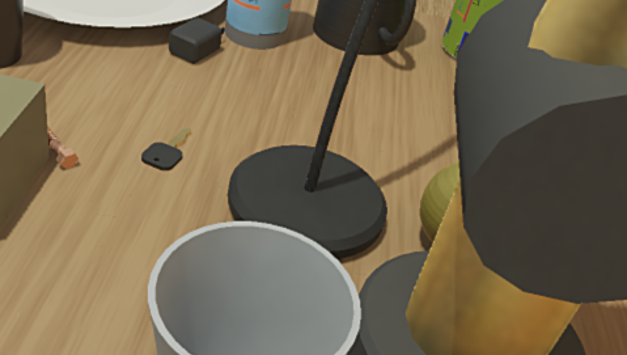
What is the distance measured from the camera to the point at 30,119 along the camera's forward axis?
0.43 meters

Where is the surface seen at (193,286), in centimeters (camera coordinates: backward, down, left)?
(-33.0, 5.2, 5.8)

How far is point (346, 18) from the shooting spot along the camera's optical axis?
0.67 metres

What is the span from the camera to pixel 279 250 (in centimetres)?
33.5

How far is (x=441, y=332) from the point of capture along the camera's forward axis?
0.35 meters

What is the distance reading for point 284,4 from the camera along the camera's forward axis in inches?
25.17

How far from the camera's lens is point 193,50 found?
0.60 metres

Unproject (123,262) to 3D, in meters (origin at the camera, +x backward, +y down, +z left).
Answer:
(-0.414, 0.052, 0.116)

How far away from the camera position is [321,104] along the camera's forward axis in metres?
0.60

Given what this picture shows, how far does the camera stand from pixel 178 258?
0.31 metres

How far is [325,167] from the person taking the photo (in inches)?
19.66
